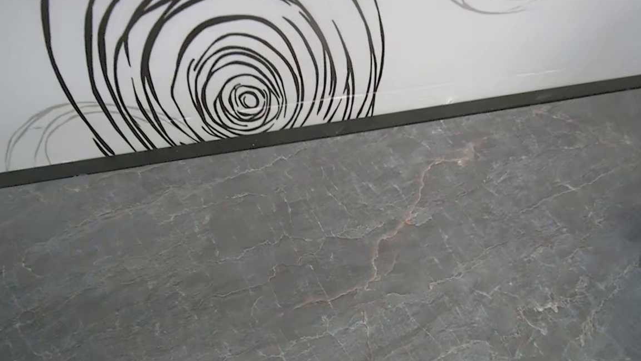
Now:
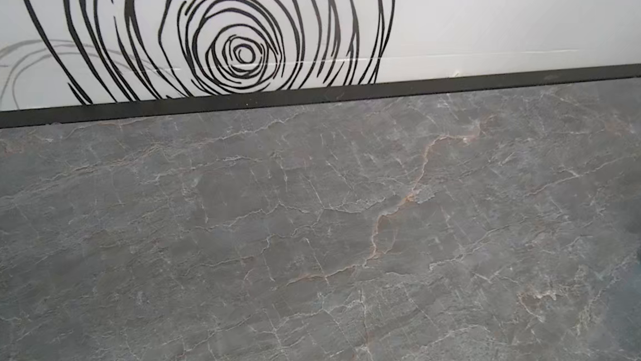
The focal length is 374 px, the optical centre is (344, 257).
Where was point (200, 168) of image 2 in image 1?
[211, 206]
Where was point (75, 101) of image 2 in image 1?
[99, 153]
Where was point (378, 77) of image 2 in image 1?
[374, 110]
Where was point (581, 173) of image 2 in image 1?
[577, 186]
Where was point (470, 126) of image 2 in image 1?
[464, 149]
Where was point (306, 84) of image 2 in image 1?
[307, 122]
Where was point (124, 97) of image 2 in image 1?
[142, 147]
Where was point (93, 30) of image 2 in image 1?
[114, 91]
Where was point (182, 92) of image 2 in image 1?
[194, 138]
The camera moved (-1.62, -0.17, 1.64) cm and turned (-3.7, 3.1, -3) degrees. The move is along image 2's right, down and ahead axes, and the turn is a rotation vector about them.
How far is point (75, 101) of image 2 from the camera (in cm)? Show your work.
In image 1: (99, 153)
Lens distortion: small, but non-square pixels can throw off triangulation
Depth ≈ 36.6 cm
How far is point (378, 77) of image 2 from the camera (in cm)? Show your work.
In image 1: (374, 110)
Lens distortion: small, but non-square pixels can throw off triangulation
Depth ≈ 42.9 cm
